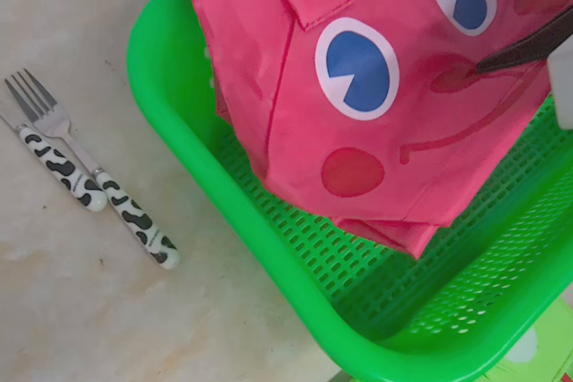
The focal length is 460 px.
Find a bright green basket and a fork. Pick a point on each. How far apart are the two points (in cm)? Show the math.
Bright green basket: pixel (370, 320), depth: about 30.9 cm
Fork: pixel (39, 104), depth: about 33.7 cm
Gap in the image plane: about 27.5 cm
Depth gap = 33.7 - 30.9 = 2.8 cm
Total distance = sqrt(gap in the image plane^2 + depth gap^2) = sqrt(27.5^2 + 2.8^2) = 27.6 cm
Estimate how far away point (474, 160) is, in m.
0.230
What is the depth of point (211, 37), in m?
0.245
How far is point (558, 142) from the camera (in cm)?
37.6
